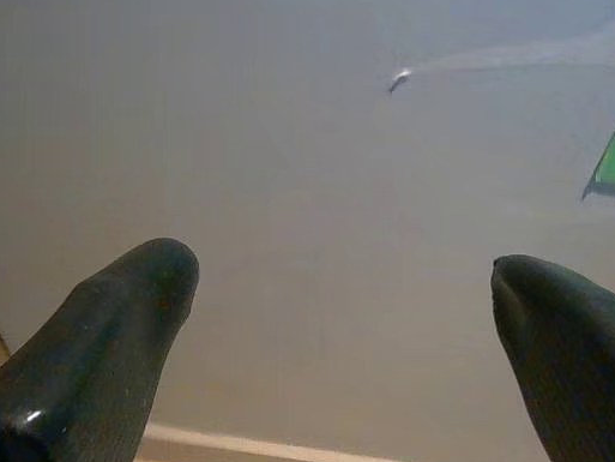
Of point (83, 425) and point (355, 119), the one nearer the lens is point (83, 425).
The estimated depth of point (496, 141) from the camera is 41.5 centimeters.
Between point (118, 323) and point (234, 55), the lens is nearest to point (118, 323).
Seen from the camera, point (333, 57) lies at a depth of 38.6 centimeters.
A string stretched from point (450, 55) to point (355, 119) would measure 9.0 centimeters.
The z-distance from the camera to point (450, 55) is 37.5 centimeters.
